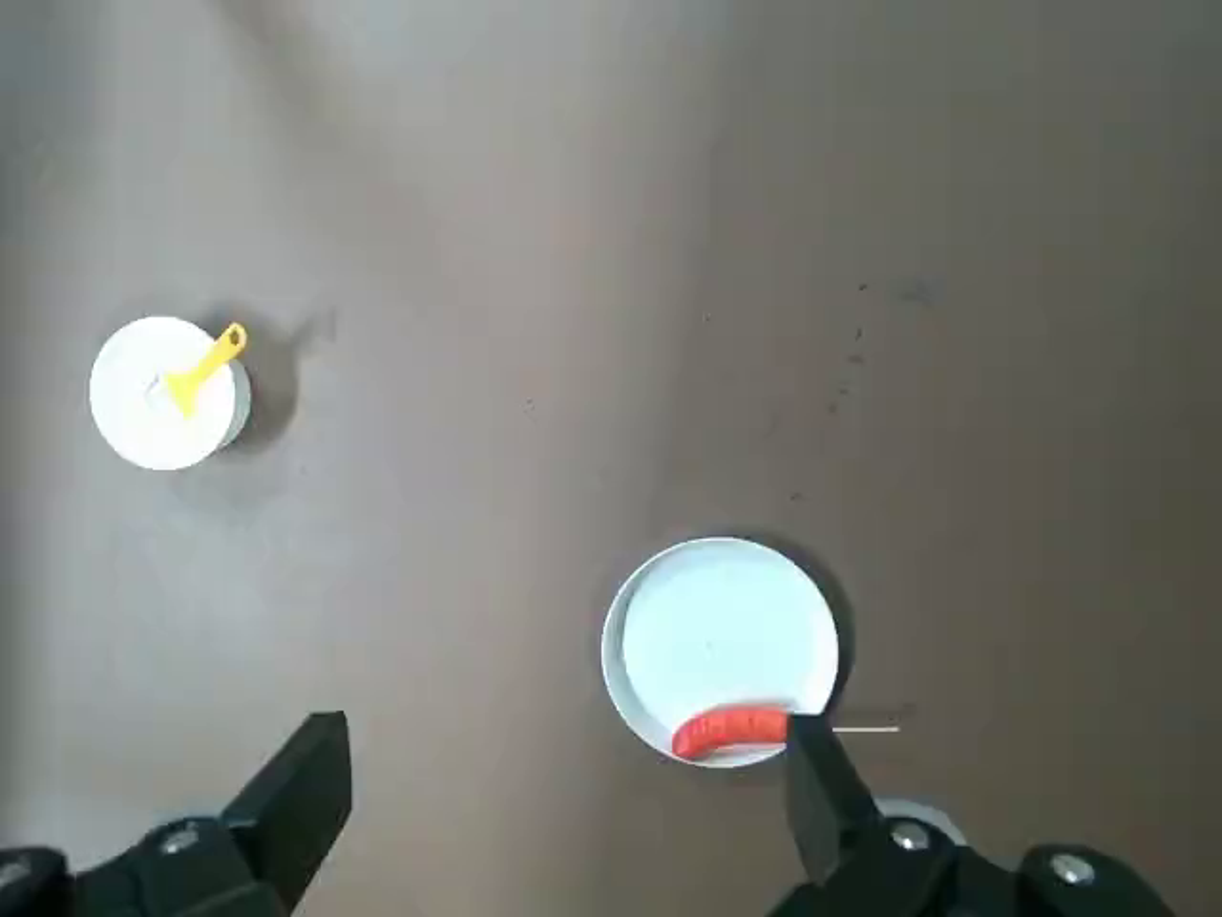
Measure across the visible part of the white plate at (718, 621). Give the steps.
Physical size ≈ 18.4 cm
Edge pixels: (604, 671), (827, 605)
Apparent size = √((827 − 604)² + (671 − 605)²) = 233 px
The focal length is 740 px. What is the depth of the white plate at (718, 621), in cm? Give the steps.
Distance = focal length × physical size ÷ apparent size = 740 × 18.4 ÷ 233 = 58.4 cm
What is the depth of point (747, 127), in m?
0.573
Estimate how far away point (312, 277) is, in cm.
60.6
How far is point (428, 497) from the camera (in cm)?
60.8
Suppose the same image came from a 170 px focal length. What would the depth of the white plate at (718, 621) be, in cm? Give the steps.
Distance = focal length × physical size ÷ apparent size = 170 × 18.4 ÷ 233 = 13.4 cm
